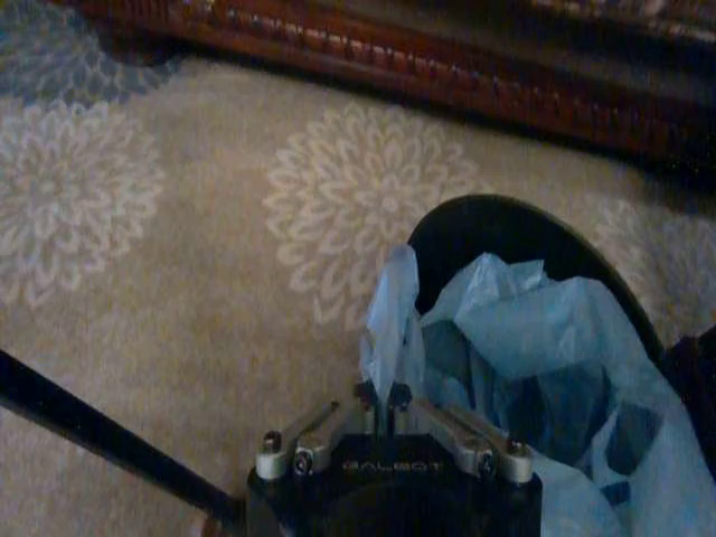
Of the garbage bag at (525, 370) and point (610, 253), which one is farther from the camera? Point (610, 253), I'd say.
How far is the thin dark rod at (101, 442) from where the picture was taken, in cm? 22.6 cm or so.
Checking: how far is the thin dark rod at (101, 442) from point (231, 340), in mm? Around 283 mm, point to point.
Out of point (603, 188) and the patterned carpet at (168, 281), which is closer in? The patterned carpet at (168, 281).
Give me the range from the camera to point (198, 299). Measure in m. 0.529 m.
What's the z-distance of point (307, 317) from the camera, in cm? Approximately 54.5 cm.
